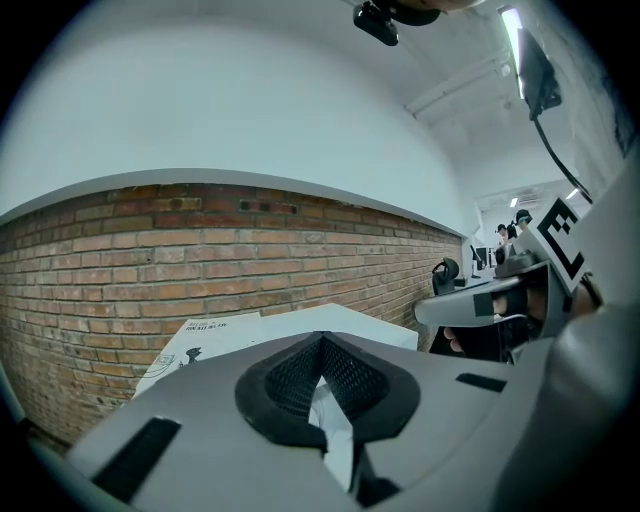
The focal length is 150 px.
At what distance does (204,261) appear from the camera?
0.440 metres

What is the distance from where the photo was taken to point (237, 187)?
50.3 cm

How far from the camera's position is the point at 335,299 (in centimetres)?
67.9

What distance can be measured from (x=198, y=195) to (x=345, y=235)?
2.122ft

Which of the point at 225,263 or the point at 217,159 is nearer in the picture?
the point at 217,159

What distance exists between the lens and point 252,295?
1.671 feet

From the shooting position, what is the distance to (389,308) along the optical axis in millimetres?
875

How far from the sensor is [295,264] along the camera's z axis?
1.965 feet

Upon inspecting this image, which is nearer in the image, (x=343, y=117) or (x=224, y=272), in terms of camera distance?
(x=224, y=272)

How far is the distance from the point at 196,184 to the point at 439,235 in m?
2.021

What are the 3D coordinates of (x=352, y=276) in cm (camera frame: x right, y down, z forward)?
(15.9, 9.9, 73.8)

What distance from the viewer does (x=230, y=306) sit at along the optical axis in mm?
469

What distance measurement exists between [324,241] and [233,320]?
47.5cm

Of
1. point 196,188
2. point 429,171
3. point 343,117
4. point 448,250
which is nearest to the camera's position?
point 196,188

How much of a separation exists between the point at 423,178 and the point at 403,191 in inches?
17.13

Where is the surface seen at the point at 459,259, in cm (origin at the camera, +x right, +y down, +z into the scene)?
(215.0, 4.4, 185.2)

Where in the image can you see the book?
(200,335)

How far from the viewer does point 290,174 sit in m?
0.465
